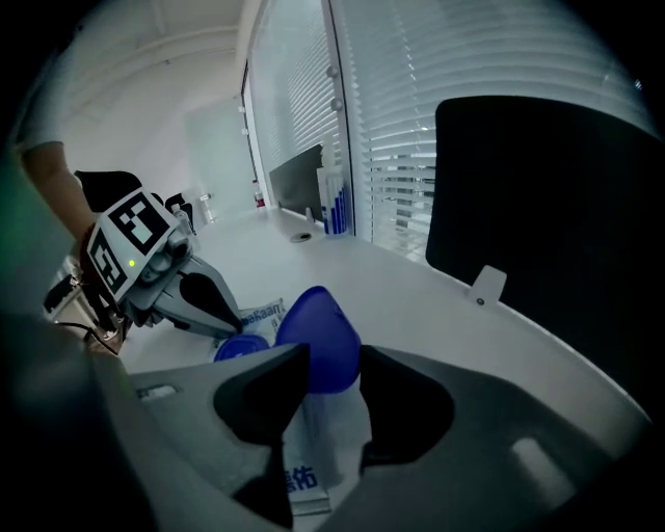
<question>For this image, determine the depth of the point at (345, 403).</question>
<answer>I'd say 10.7cm.</answer>
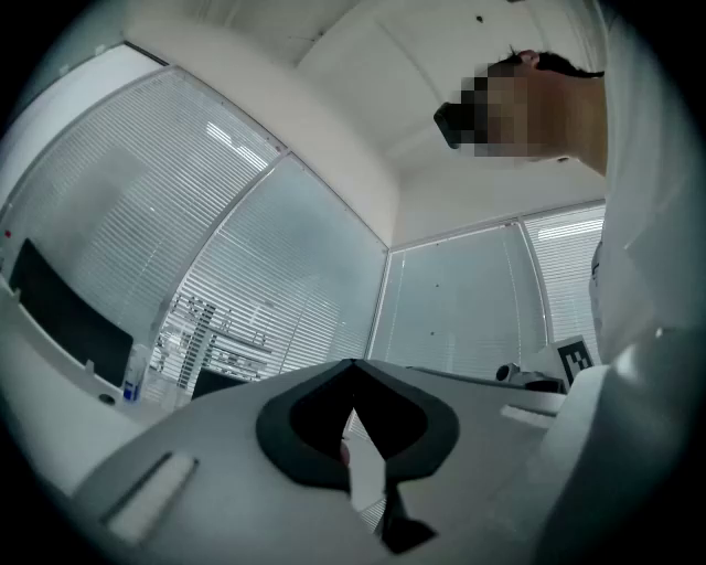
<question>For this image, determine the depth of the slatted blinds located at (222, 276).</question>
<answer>I'd say 63.2cm.</answer>
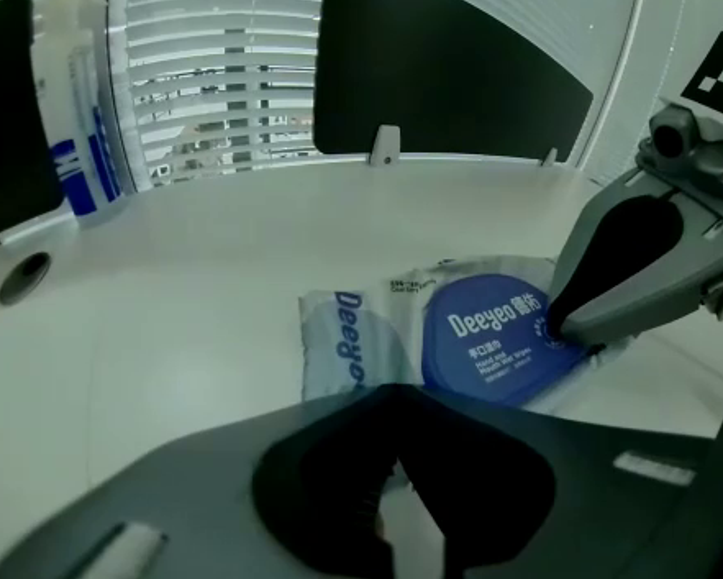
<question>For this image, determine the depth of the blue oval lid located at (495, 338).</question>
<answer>I'd say 11.7cm.</answer>
